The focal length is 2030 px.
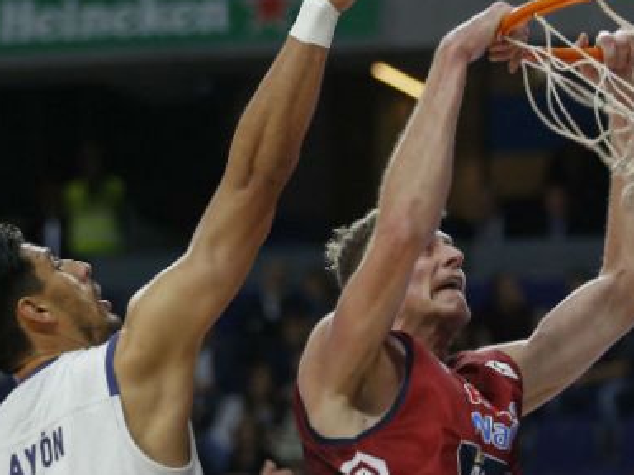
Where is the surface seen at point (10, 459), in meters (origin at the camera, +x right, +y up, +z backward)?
(-0.64, -0.46, -4.25)

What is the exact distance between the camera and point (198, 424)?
13430 mm

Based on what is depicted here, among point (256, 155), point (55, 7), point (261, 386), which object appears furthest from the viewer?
point (55, 7)

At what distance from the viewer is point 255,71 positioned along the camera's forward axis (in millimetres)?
16563

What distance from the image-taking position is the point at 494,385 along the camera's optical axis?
179 inches

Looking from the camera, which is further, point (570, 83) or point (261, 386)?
point (261, 386)

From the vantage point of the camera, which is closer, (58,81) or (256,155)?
(256,155)

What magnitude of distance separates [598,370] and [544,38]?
8232 millimetres

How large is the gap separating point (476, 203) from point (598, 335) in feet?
38.7

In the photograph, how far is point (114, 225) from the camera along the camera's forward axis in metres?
16.8

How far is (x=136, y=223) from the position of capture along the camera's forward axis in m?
18.1

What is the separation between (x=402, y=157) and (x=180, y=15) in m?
11.5

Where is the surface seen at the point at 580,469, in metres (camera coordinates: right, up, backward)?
(1.64, -1.45, -12.59)

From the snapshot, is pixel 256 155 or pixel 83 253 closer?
pixel 256 155

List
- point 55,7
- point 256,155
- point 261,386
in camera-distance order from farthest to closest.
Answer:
1. point 55,7
2. point 261,386
3. point 256,155

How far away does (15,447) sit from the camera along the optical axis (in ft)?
13.9

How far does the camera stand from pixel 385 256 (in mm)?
4076

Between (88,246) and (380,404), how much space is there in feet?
41.3

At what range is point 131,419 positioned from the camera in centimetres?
405

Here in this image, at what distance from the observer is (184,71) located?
1647cm

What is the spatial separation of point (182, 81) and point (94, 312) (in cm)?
1299

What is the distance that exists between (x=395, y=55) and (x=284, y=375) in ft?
10.5

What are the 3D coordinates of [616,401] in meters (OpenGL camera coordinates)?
(1.91, -1.05, -12.87)
